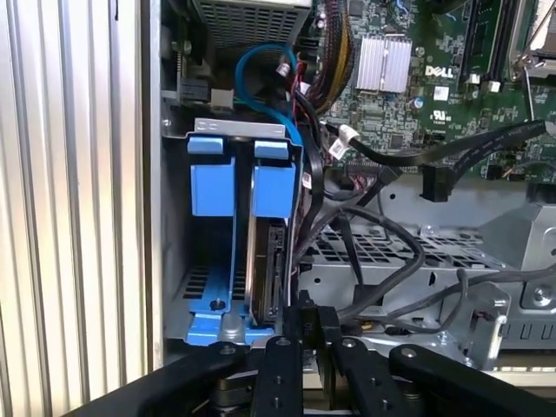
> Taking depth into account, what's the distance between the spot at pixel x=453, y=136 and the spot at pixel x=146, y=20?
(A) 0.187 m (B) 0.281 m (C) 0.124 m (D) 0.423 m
B
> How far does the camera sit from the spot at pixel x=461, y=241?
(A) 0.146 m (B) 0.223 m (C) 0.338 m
C
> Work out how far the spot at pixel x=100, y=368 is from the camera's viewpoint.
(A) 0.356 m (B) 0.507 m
A
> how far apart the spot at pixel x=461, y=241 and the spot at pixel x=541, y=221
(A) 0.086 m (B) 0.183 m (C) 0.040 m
A
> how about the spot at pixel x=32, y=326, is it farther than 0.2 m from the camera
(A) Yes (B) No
A
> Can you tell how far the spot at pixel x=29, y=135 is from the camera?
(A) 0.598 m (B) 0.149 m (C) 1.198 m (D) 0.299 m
D
